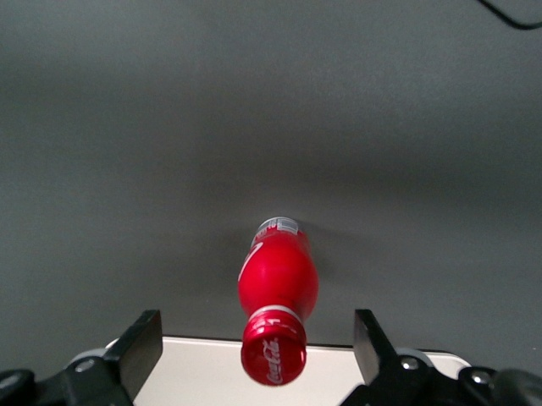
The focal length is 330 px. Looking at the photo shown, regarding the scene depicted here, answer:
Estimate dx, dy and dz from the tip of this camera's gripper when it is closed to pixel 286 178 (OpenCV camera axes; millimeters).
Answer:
(20, -77, 145)

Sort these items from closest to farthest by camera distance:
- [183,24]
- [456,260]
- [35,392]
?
[35,392]
[183,24]
[456,260]

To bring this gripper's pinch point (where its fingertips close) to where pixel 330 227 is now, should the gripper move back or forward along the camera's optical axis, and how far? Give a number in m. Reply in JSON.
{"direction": "forward", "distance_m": 0.149}

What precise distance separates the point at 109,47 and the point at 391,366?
0.326 meters

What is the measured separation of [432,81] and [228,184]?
205mm

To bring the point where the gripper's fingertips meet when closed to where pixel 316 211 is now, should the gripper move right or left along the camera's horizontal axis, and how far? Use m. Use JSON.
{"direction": "right", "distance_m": 0.048}

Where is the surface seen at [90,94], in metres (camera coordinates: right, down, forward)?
(-0.168, -0.100, 0.294)

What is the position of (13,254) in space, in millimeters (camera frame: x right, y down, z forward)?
(-253, 49, 313)

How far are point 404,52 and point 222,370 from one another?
344 mm

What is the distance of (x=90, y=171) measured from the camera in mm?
302

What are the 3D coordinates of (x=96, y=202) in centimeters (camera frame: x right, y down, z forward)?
(-16.7, -0.1, 30.5)

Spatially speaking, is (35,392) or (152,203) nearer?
(35,392)

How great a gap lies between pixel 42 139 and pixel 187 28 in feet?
0.554

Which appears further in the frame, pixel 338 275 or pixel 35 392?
pixel 338 275

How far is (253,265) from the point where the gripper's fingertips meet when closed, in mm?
37

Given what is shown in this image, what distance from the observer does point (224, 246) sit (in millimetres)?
307

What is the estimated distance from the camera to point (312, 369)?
319 mm

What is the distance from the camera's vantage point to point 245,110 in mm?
293

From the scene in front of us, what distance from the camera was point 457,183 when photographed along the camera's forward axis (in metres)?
0.298

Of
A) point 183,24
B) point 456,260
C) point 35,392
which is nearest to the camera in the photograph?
point 35,392

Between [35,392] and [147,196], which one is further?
[147,196]

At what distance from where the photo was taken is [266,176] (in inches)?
11.80

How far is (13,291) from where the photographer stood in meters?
0.317

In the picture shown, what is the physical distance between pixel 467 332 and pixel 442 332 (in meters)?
0.024

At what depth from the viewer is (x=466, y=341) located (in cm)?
31.5

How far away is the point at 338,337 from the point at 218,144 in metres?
0.218

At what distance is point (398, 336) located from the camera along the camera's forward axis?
315mm
